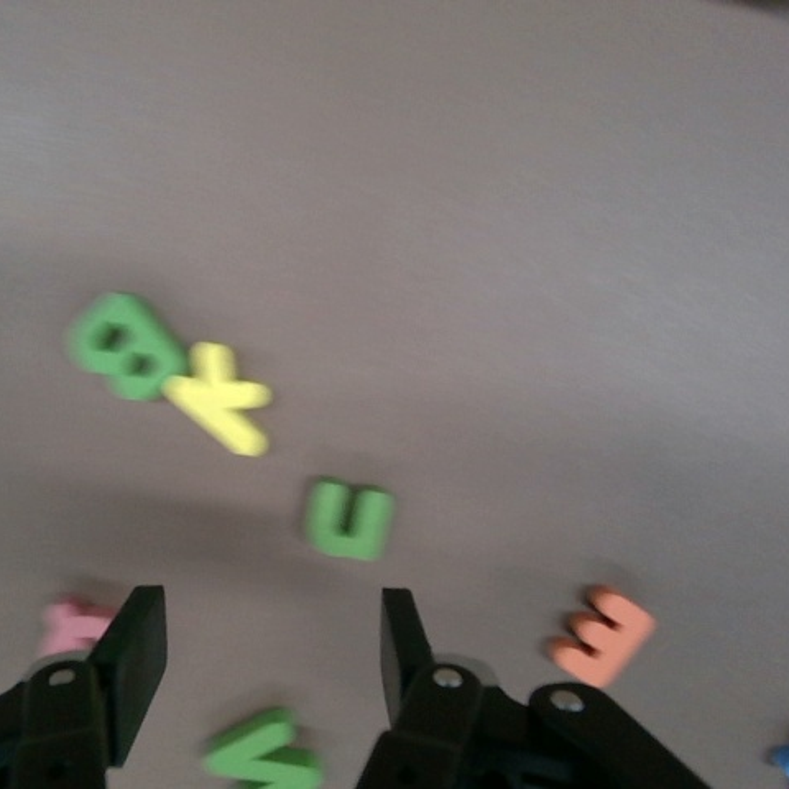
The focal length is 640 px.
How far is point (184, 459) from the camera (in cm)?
20.8
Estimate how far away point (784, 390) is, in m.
0.208
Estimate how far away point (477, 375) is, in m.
0.205
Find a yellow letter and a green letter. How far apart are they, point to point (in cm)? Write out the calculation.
Yellow letter: pixel (221, 398), depth ≈ 19.7 cm
Green letter: pixel (263, 752), depth ≈ 21.8 cm
Difference in the image plane ≈ 12.2 cm
Depth difference = 21.8 − 19.7 = 2.1 cm
Straight-line distance = √(difference in the image plane² + depth difference²) = √(12.2² + 2.1²) = 12.4 cm
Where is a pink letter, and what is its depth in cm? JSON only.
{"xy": [76, 625], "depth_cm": 21.0}
